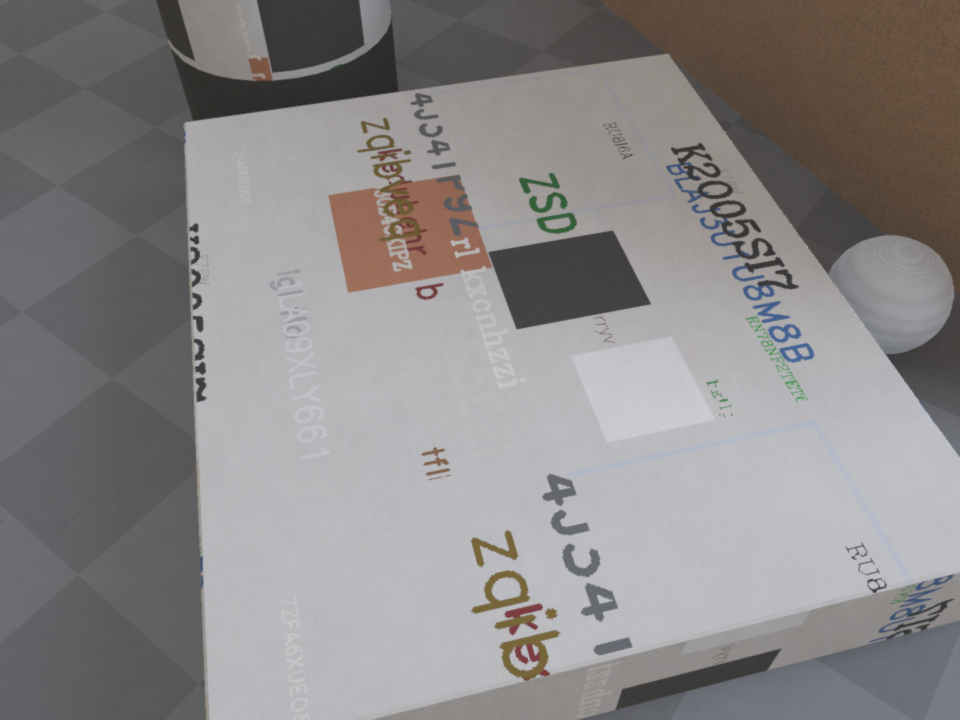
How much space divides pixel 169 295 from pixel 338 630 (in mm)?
161

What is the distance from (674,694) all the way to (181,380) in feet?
0.571

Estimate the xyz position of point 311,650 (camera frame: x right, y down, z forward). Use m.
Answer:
(-0.035, 0.061, 0.181)

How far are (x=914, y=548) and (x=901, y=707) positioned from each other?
44 millimetres

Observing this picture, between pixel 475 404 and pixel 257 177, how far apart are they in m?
0.118

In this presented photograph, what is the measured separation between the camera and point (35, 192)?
0.337 meters

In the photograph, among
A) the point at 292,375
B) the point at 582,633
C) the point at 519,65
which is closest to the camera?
the point at 582,633

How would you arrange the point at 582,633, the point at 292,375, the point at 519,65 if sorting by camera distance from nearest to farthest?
1. the point at 582,633
2. the point at 292,375
3. the point at 519,65

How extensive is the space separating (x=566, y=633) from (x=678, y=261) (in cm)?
12.1

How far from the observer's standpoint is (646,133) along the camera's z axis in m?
0.297

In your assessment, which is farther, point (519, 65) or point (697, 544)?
point (519, 65)

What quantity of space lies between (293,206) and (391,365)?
7.5 cm

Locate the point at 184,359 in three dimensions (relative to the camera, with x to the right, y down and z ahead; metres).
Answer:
(-0.096, 0.000, 0.281)

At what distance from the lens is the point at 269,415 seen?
0.220 metres

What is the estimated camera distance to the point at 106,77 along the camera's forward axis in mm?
389

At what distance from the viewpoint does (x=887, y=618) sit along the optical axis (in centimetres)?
20.5

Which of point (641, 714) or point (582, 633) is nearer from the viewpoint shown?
point (582, 633)

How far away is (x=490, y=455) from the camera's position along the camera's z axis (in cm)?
21.2

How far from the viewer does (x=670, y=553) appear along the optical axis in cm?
19.4

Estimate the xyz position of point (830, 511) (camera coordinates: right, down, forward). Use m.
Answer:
(0.082, 0.035, 0.201)

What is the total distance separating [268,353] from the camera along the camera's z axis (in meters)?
0.234

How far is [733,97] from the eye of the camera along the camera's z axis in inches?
14.43
